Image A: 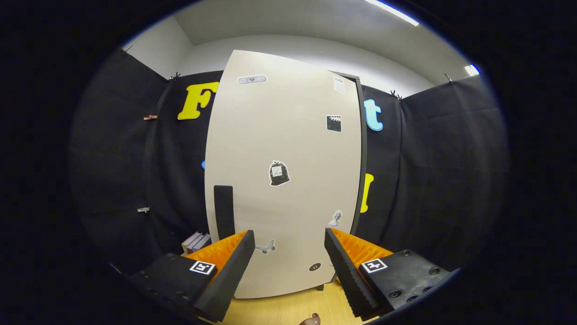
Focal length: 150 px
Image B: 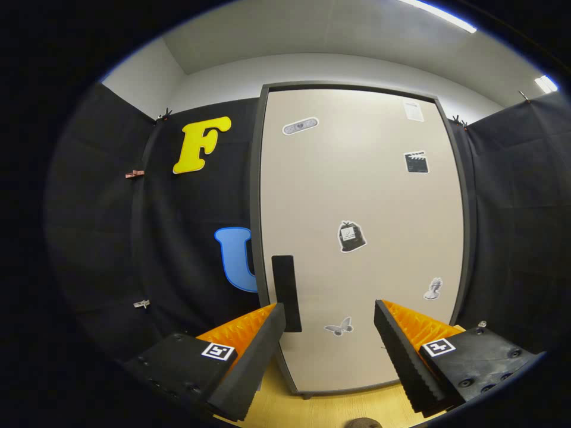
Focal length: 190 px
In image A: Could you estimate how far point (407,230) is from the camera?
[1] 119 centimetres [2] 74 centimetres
2
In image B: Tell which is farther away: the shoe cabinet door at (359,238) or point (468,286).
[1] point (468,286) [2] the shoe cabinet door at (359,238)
1
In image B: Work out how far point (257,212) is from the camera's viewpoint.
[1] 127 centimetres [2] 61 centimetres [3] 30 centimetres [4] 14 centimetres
3
